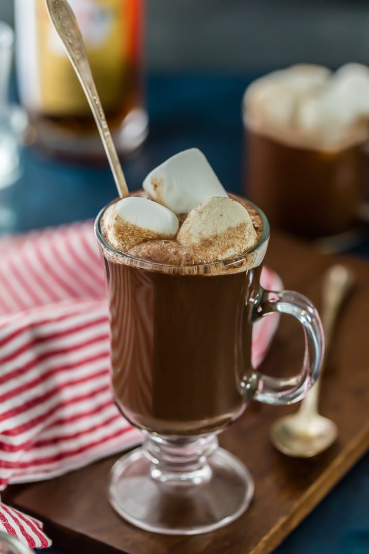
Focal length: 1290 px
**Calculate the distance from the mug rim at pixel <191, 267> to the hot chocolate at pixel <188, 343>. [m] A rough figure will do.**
~0.04 m.

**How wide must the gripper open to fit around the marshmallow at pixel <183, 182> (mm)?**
~32 mm.

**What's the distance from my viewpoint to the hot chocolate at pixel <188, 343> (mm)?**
~558 mm.

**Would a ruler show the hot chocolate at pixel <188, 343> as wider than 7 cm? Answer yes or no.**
Yes.

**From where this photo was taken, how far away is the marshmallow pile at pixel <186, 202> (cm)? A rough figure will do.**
~57 cm.

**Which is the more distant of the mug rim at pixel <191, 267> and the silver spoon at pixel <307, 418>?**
The silver spoon.

